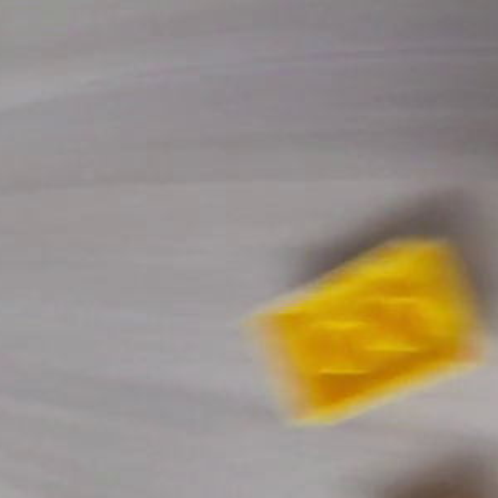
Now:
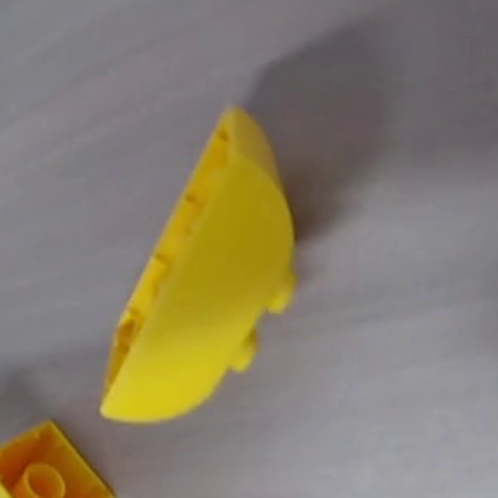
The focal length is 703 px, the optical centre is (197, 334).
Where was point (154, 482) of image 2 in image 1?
out of view
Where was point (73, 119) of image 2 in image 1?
out of view
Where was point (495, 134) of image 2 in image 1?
out of view
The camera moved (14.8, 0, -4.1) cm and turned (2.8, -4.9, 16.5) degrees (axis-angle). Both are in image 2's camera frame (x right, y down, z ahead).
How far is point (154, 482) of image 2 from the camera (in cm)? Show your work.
Match in image 1: out of view, so can't triangulate
Estimated depth: about 19.4 cm
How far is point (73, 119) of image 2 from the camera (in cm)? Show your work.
Match in image 1: out of view, so can't triangulate
Estimated depth: about 17.6 cm
